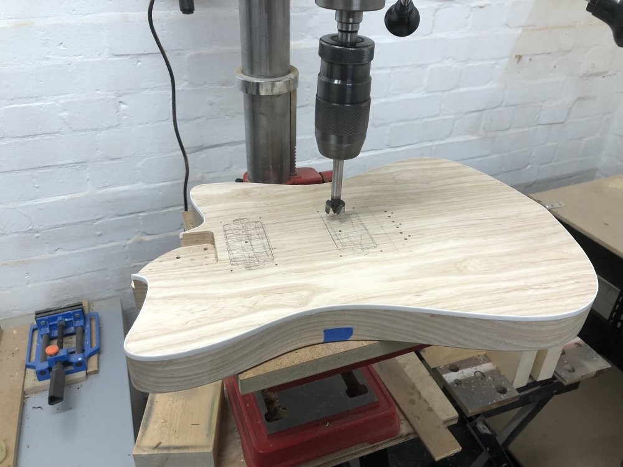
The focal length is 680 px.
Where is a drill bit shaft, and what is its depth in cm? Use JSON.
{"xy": [336, 189], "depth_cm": 71.0}
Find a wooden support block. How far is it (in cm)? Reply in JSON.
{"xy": [314, 362], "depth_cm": 63.7}
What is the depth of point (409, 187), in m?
0.791
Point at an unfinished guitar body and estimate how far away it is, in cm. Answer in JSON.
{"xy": [357, 274], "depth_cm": 64.5}
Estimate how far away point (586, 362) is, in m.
0.932
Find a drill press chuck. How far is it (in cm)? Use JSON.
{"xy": [343, 96], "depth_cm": 61.0}
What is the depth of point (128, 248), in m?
1.056
